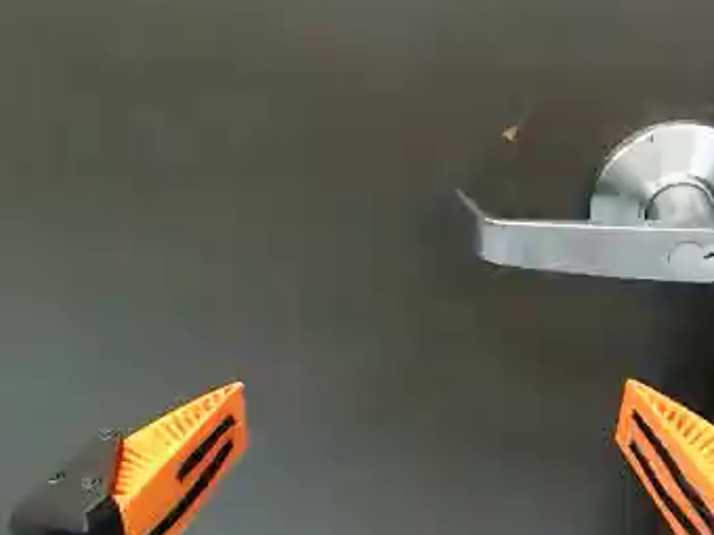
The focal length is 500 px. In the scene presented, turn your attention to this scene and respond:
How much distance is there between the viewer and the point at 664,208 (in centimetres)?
23.4

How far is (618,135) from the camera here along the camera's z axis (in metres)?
0.253

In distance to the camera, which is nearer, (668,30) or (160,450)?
(160,450)

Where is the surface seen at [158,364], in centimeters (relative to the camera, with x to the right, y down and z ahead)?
(-16.0, 7.9, 43.1)

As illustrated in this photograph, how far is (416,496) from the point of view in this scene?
1.403 ft

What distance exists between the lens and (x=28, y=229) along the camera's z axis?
398mm

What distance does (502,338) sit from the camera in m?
0.330

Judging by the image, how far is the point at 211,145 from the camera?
0.323 m

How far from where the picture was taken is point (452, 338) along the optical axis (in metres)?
0.341

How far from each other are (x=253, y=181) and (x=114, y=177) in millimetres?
98

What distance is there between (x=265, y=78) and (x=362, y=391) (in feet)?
0.752

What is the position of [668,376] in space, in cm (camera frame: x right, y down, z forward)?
(20.7, 7.3, 30.9)

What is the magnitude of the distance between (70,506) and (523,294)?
257 mm

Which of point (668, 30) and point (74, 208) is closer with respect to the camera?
point (668, 30)

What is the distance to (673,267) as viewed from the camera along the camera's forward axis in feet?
0.701

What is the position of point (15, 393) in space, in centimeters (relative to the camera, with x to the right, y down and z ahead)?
(-31.4, 11.8, 50.2)

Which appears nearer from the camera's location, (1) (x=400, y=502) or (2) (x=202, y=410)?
(2) (x=202, y=410)

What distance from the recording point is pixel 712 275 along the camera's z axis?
0.686 ft

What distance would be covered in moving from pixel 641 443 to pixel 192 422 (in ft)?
0.474

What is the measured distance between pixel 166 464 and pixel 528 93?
9.20 inches

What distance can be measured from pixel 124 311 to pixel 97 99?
16.0 cm

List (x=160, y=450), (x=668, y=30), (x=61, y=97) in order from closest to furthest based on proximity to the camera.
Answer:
(x=160, y=450)
(x=668, y=30)
(x=61, y=97)

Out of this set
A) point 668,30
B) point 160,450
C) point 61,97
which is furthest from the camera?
point 61,97
